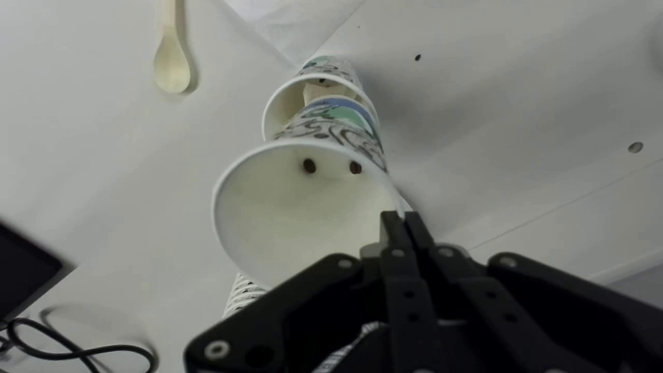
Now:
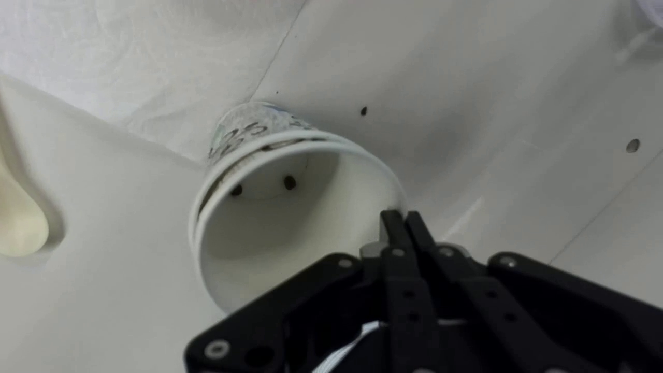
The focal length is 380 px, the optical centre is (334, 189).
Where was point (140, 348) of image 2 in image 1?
[220, 180]
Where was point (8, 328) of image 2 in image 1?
[148, 137]
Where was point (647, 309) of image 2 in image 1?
on the gripper
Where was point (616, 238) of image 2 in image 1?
[595, 220]
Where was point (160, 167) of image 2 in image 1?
[267, 59]
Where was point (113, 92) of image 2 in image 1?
[252, 0]
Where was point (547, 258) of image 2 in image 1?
[529, 217]
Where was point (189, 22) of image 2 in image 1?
out of view
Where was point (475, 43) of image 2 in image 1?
[519, 28]
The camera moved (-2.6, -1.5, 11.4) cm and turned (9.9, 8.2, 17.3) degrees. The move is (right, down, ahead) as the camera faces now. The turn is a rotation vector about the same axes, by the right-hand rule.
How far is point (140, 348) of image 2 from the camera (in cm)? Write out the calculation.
Match in image 1: (220, 180)
Lens distortion: small
Without the rotation = (220, 180) rotated by (-9.9, -8.2, -17.3) degrees = (168, 292)
Disparity in y = 292 - 348 = -56 px
Pixels from centre = 292 - 189 = 103 px
Depth = (focal length · move down - pixels from centre · move ahead) / disparity = (380 · (-1.5) - 103 · 11.4) / (-56) = (-570 - 1174.2) / (-56) = -1744.2 / (-56) = 31.1 cm
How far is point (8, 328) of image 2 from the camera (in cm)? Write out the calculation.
Match in image 1: (148, 137)
Lens distortion: small
Without the rotation = (148, 137) rotated by (-9.9, -8.2, -17.3) degrees = (77, 272)
Disparity in x = 77 - 8 = 69 px
Pixels from centre = 77 - 334 = -257 px
Depth = (focal length · move right - pixels from centre · move ahead) / disparity = (380 · (-2.6) - (-257) · 11.4) / 69 = (-988 - (-2929.8)) / 69 = 1941.8 / 69 = 28.1 cm
